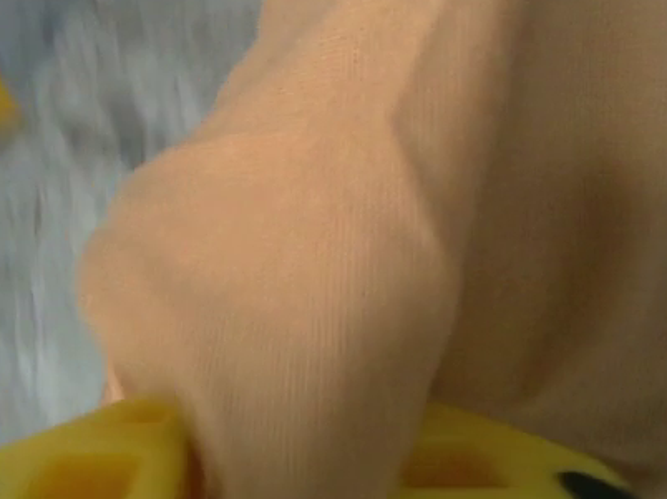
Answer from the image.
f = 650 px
Question: If I wanted my jaws lined up with the tan cloth seen at <389, 176>, how far would I slide sideways (m)?
Answer: right by 0.014

